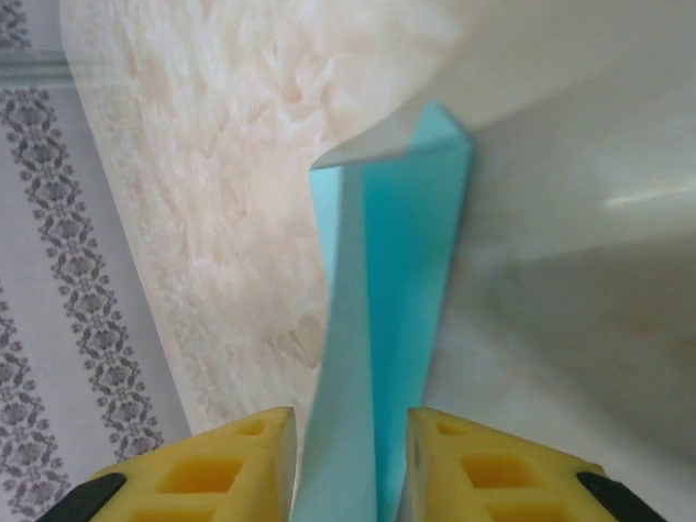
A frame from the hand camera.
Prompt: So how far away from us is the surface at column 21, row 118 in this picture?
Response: 63.5 centimetres

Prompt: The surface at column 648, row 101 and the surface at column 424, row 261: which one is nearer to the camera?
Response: the surface at column 648, row 101

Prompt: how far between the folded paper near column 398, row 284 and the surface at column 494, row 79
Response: 6.0 centimetres

